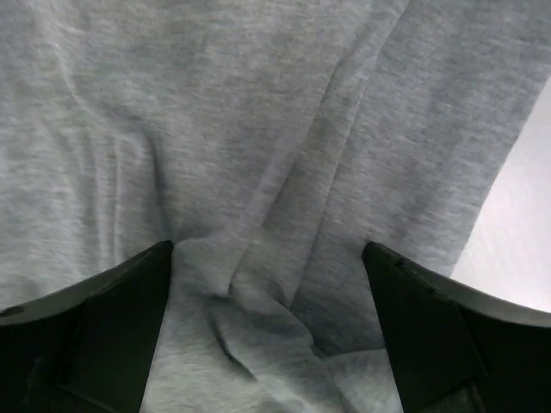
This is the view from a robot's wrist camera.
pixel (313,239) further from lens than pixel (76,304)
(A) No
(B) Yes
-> (B)
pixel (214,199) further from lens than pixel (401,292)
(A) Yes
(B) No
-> (A)
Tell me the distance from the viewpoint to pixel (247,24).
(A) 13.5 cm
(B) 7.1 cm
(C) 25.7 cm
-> (A)
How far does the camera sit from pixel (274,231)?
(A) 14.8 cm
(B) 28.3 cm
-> (A)
